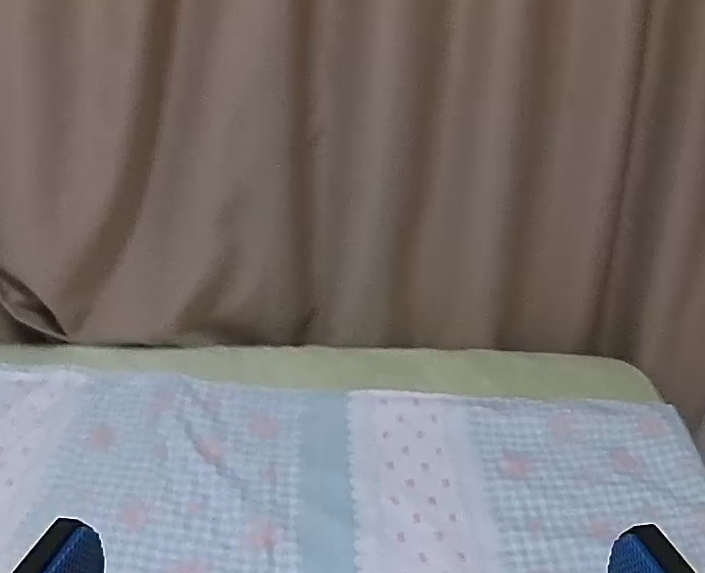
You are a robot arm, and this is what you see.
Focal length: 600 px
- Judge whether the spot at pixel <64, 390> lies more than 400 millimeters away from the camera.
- Yes
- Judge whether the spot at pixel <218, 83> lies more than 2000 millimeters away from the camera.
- No
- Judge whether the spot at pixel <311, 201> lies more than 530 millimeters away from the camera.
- Yes
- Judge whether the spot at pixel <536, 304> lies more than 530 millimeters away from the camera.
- Yes
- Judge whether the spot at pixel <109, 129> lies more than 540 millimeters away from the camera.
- Yes
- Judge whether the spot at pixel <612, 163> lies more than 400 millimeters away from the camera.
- Yes
